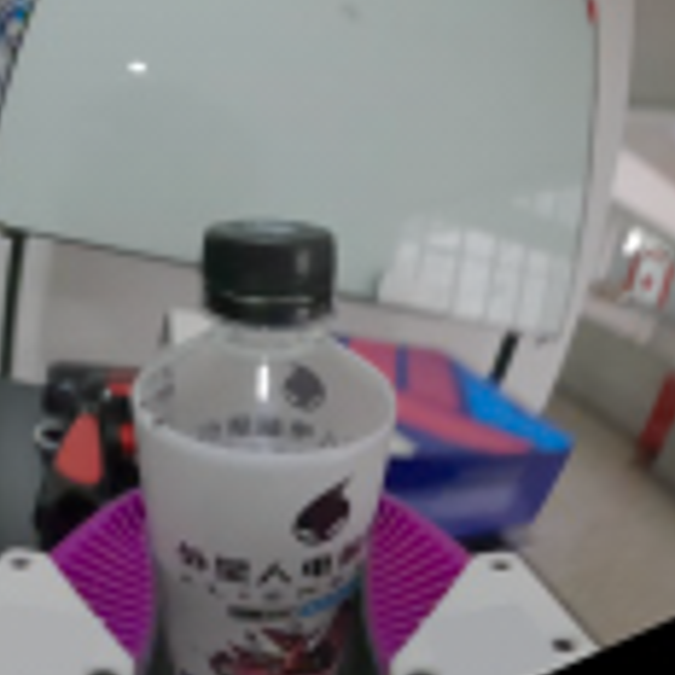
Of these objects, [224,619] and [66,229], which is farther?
[66,229]

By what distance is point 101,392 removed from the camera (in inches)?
16.80

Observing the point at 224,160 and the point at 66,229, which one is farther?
the point at 224,160

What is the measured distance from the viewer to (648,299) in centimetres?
398.7

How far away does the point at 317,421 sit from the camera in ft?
0.329

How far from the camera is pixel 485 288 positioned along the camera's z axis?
3.363 ft

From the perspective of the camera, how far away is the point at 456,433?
480mm

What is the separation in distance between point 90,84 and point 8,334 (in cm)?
50.9

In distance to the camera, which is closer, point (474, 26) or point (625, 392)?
point (474, 26)

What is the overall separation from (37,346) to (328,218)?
0.823 metres

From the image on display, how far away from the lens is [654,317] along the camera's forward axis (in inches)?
155.11

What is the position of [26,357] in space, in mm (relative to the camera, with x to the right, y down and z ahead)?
(-788, 68, 1130)

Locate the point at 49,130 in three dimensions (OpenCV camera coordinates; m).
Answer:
(-0.443, -0.320, 0.655)

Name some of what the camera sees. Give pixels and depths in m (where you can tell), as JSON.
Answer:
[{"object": "large whiteboard", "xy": [276, 37], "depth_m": 0.751}, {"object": "clear plastic bottle", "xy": [264, 503]}]

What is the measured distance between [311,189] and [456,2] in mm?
524

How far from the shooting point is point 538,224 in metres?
1.044

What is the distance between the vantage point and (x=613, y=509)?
8.449 feet

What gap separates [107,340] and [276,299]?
4.031 feet
